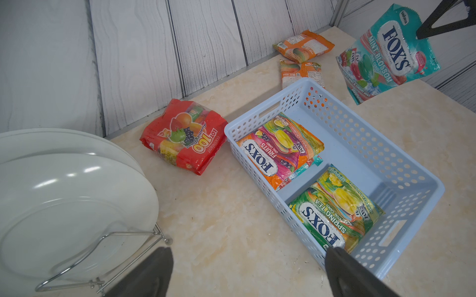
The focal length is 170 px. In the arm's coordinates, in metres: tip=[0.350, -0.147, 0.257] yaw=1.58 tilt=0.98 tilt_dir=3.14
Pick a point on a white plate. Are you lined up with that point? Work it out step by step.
White plate: pixel (77, 185)
Going straight down, the gripper lands at: (241, 253)
Gap right in the picture ≈ -0.181 m
Gap up in the picture ≈ 0.062 m
Picture right, in the arm's axes = (cos(yaw), sin(yaw)) = (cos(1.58), sin(1.58)) = (-0.009, 1.000)
Picture up, in the arm's axes = (-sin(yaw), cos(yaw)) = (-1.000, -0.009)
Move = gap right × picture right + gap up × picture up = -0.181 × (-0.009, 1.000) + 0.062 × (-1.000, -0.009) = (-0.060, -0.182) m
Goal = tip + move = (0.350, -0.147) + (-0.060, -0.182) = (0.290, -0.329) m
Length of the move = √((-0.060)² + (-0.182)²) = 0.192 m
Lined up (within 0.02 m)? 0.192 ≥ 0.02, so no
